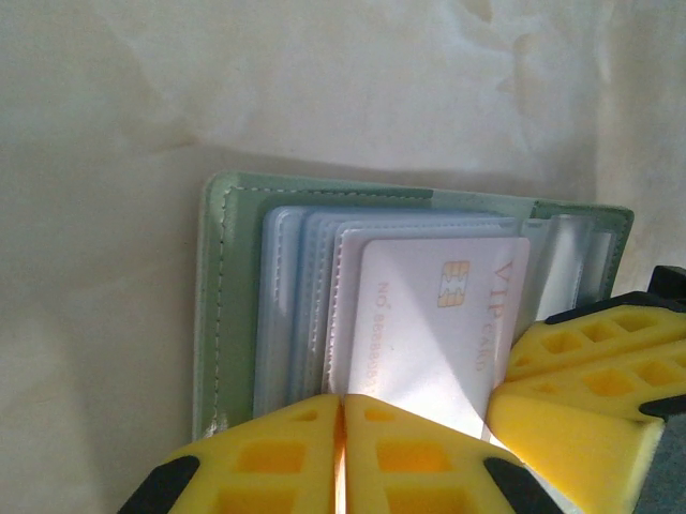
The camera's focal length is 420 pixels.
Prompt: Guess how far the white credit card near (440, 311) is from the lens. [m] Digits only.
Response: 0.096

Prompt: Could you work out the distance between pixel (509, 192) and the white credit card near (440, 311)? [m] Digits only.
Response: 0.057

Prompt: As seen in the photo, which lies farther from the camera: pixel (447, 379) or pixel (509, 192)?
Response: pixel (509, 192)

